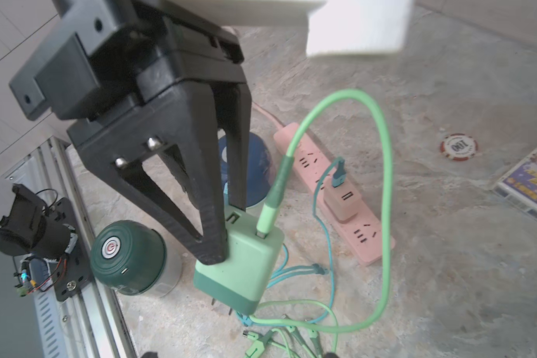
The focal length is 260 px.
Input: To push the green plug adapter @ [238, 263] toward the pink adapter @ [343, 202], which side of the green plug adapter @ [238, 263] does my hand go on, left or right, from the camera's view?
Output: left
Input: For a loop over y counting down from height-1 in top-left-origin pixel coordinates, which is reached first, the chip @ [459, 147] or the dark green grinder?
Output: the dark green grinder
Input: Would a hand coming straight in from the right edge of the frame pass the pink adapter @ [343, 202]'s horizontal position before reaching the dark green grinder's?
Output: yes
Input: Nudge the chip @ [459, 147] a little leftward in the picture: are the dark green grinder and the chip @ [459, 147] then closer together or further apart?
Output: closer together
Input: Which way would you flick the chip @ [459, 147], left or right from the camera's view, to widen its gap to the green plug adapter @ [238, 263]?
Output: right
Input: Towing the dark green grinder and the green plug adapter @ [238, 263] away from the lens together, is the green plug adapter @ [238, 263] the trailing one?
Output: yes
